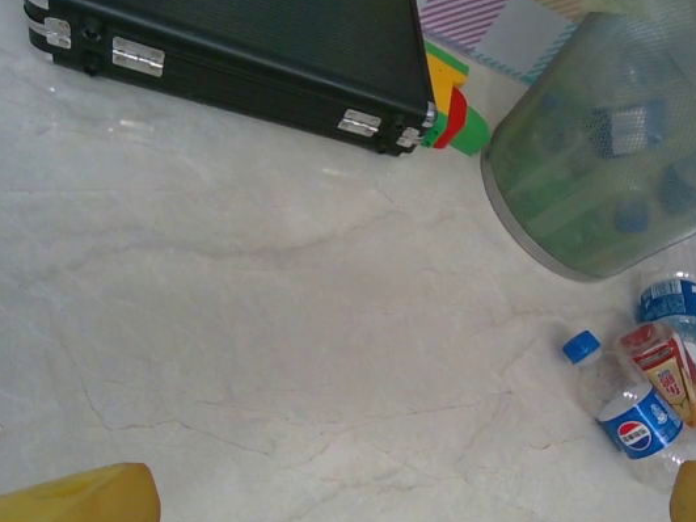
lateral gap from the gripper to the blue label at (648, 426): right: 20.0cm
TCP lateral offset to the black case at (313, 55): left: 7.4cm
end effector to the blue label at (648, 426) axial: 26.9cm
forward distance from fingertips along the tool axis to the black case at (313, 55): 37.3cm
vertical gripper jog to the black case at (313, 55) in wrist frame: up: 6.6cm
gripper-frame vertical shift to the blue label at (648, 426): down: 21.4cm
